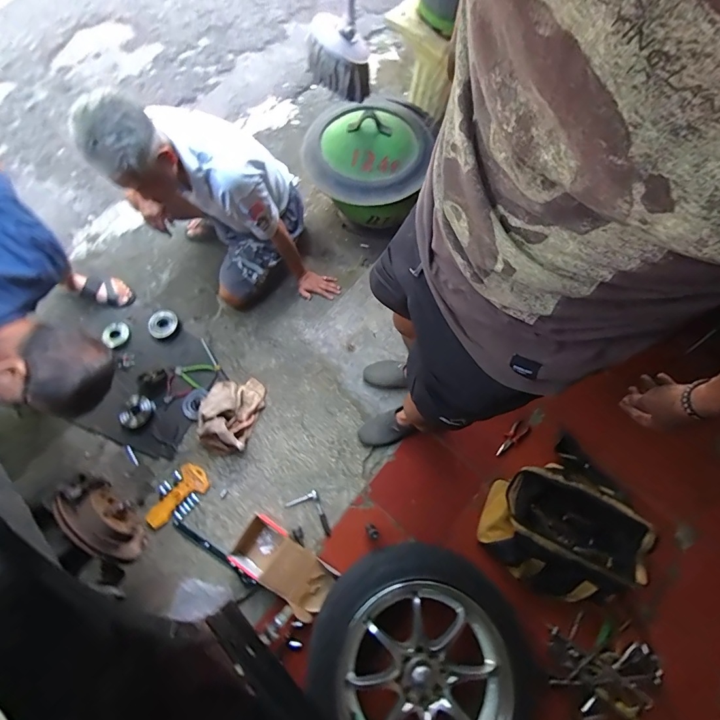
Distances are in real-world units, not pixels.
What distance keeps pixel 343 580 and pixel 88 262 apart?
1638 millimetres

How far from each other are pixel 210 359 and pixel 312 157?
2.732 ft

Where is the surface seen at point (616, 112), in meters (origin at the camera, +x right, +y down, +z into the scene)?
(0.112, -0.108, 0.169)

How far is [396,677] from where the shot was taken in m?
1.01

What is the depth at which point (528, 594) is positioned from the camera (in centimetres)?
125.0

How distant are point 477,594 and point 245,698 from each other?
0.75m

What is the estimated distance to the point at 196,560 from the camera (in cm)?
124.3

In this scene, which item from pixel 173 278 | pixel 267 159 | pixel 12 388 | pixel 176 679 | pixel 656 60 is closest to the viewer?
pixel 656 60

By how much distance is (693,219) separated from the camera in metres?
0.18

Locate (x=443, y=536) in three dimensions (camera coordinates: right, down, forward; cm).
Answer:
(27.1, 57.5, 126.1)

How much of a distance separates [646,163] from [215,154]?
7.055ft

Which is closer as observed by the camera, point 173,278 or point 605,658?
point 605,658

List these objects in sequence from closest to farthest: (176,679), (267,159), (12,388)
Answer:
(12,388) → (176,679) → (267,159)

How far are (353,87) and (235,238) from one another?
675mm

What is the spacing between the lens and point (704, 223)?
0.17 m

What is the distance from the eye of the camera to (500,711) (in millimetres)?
983

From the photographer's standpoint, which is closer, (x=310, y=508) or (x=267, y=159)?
(x=310, y=508)

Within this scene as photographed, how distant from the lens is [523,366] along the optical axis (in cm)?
48.4

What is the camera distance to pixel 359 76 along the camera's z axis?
3.428 feet

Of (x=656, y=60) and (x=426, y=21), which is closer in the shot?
(x=656, y=60)

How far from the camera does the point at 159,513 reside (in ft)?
4.20

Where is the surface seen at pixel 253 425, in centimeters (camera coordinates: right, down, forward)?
(-38.5, 23.6, 140.6)

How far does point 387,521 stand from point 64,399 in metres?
0.96
